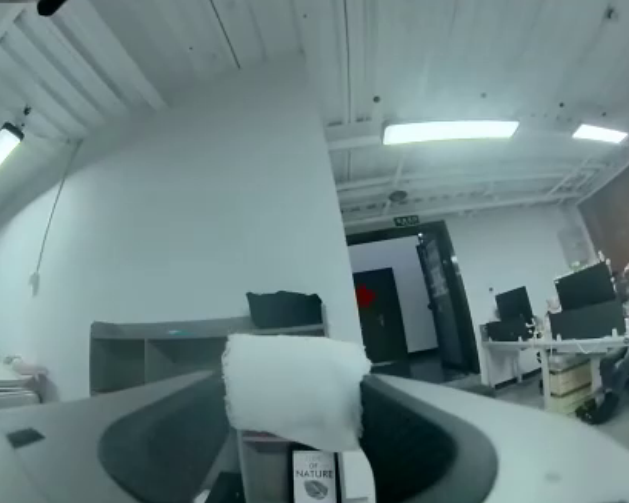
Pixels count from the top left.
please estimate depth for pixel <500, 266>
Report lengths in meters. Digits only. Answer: 3.11
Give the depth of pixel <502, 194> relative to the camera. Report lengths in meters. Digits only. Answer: 3.07
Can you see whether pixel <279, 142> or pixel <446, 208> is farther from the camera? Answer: pixel <446, 208>
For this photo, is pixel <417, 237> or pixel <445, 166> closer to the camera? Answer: pixel <445, 166>
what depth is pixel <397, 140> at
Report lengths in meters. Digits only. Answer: 1.54
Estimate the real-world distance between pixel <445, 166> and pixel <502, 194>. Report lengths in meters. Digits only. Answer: 1.55
